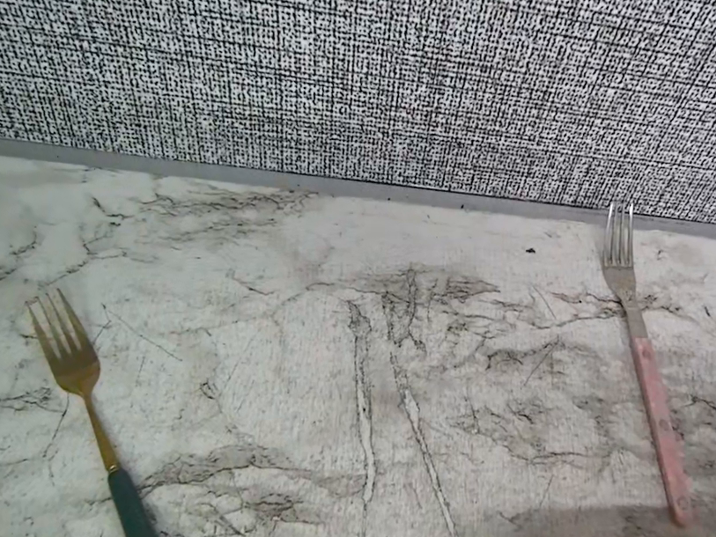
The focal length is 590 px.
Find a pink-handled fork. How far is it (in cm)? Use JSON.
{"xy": [621, 217], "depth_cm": 46.1}
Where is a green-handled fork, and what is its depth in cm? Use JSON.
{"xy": [70, 349], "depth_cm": 34.5}
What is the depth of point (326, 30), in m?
0.377
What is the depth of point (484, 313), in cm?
40.7
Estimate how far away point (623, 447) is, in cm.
37.6
